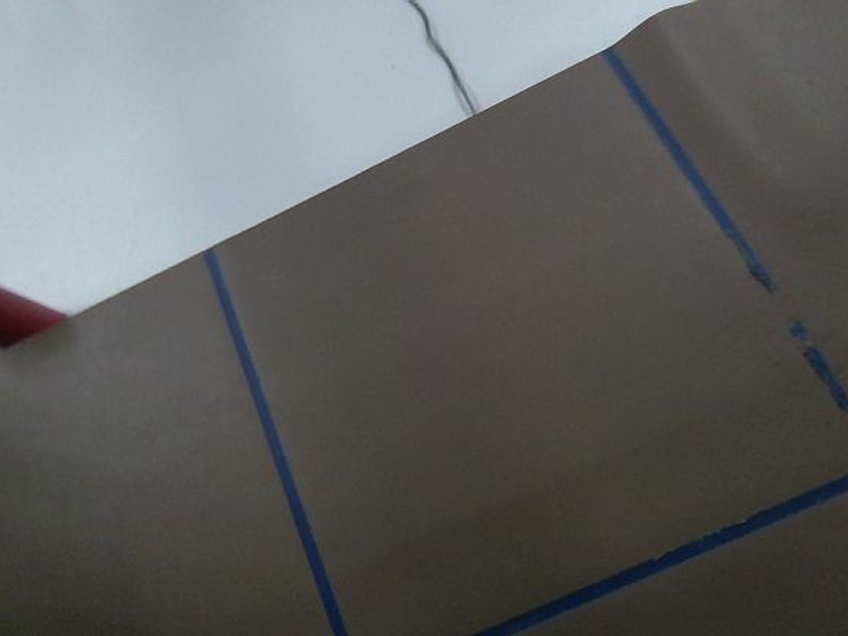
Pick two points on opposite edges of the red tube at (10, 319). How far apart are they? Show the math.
Actual size ~ 5.2 cm
Opposite edges: (0, 346), (21, 295)
Size in pixels = sqrt((21 - 0)**2 + (346 - 295)**2) = 55 px
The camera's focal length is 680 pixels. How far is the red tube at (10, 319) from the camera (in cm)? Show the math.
Depth = focal length * actual size / size in pixels = 680 * 5.2 / 55 = 64.3 cm
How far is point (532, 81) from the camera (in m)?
0.719
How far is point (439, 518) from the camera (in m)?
0.513
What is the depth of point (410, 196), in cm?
59.1
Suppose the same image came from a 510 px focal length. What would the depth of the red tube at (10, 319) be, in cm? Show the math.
Depth = focal length * actual size / size in pixels = 510 * 5.2 / 55 = 48.2 cm
